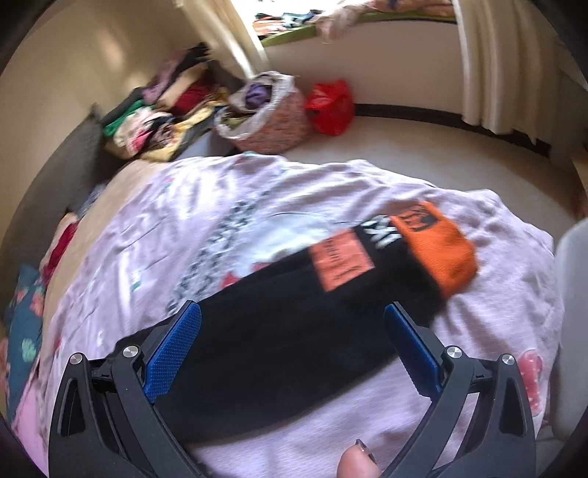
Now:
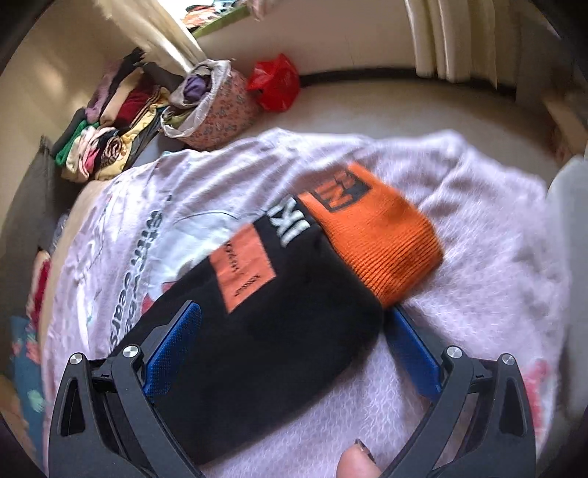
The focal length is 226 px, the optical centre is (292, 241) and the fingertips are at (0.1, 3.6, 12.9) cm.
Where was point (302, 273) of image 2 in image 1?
[390, 268]
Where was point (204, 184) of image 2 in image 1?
[303, 190]
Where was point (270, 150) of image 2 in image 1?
[359, 176]
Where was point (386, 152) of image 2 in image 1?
[447, 197]
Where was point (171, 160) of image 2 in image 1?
[257, 161]
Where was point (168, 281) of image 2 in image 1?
[262, 262]
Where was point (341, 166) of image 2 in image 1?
[417, 201]
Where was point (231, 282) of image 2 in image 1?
[330, 269]
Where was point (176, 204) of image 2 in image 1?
[273, 200]
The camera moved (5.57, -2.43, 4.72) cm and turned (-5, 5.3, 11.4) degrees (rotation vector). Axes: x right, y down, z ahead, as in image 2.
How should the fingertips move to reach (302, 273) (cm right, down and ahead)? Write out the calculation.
Match in image 1: (390, 268)
Lens distortion: too large to triangulate
Estimated depth ≈ 11.4 cm
Right of the camera = (x - centre x) * depth / focal length = (302 - 292) * 11.4 / 226 = 0.5 cm
Down from the camera = (y - centre y) * depth / focal length = (273 - 241) * 11.4 / 226 = 1.6 cm
From the fingertips = (right, down, depth) - fingertips = (0.5, 1.6, 11.4) - (0.1, 3.6, 12.9) = (0.4, -2.0, -1.5) cm
Between the fingers? no
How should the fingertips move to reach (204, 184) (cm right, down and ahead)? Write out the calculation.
Match in image 1: (303, 190)
Lens distortion: too large to triangulate
Estimated depth ≈ 19.1 cm
Right of the camera ≈ -8.0 cm
Down from the camera ≈ -5.2 cm
From the fingertips = (right, down, depth) - fingertips = (-8.0, -5.2, 19.1) - (0.1, 3.6, 12.9) = (-8.1, -8.8, 6.2) cm
Between the fingers? no
